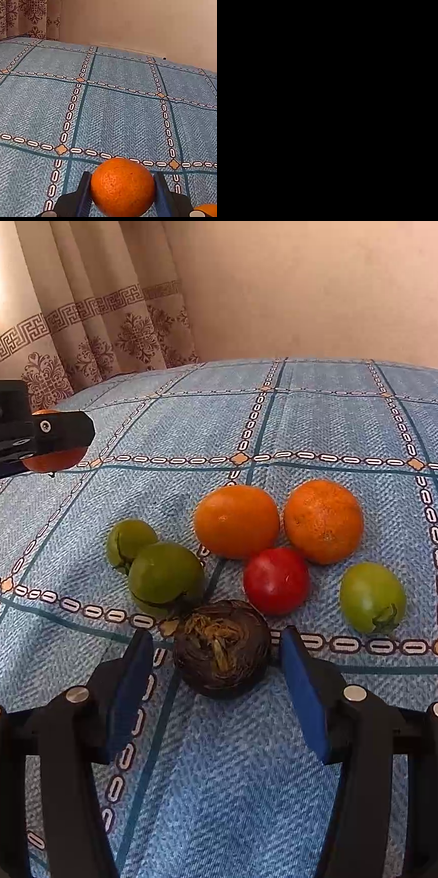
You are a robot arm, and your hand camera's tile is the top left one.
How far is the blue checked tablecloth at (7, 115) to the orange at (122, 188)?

7.5 inches

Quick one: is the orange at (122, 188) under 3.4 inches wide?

Yes

